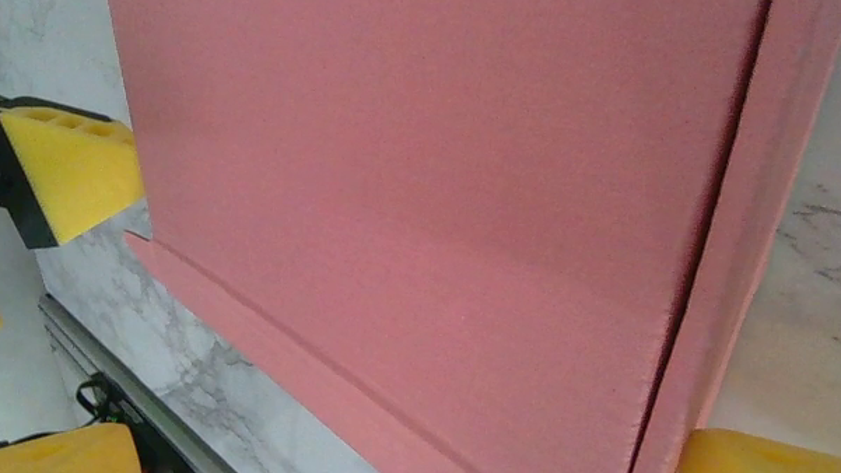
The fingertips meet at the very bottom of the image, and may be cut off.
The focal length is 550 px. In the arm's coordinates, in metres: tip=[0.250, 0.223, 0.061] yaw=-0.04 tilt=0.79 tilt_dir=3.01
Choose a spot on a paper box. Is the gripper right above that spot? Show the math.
Paper box: pixel (448, 168)
Going straight down, the gripper lands at: (490, 397)
Gap right in the picture ≈ -0.012 m
Gap up in the picture ≈ 0.045 m
Picture right, in the arm's axes = (cos(yaw), sin(yaw)) = (cos(-0.04), sin(-0.04)) = (0.999, -0.040)
Picture up, in the arm's axes = (-sin(yaw), cos(yaw)) = (0.040, 0.999)
Move = gap right · picture right + gap up · picture up = -0.012 · (0.999, -0.040) + 0.045 · (0.040, 0.999) = (-0.010, 0.045) m
New position = tip + move = (0.250, 0.223) + (-0.010, 0.045) = (0.240, 0.268) m
Distance to move = √((-0.010)² + 0.045²) = 0.046 m
Lined up (within 0.02 m)? 0.046 ≥ 0.02, so no
